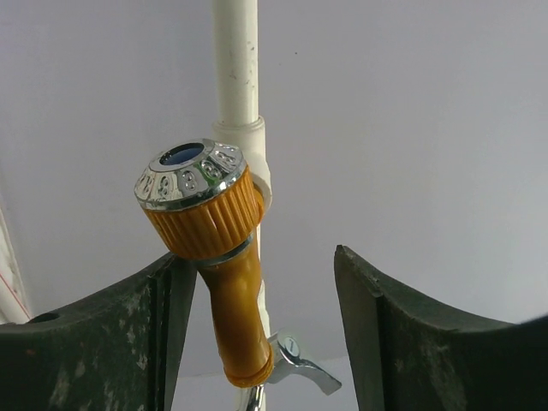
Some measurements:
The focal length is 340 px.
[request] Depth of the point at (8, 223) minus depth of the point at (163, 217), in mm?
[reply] 449 millimetres
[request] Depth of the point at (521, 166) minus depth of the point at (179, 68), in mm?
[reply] 123 millimetres
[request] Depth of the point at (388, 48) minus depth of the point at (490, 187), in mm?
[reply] -106 millimetres
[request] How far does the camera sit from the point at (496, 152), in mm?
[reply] 628 millimetres
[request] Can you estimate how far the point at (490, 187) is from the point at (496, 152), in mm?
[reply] 69 millimetres
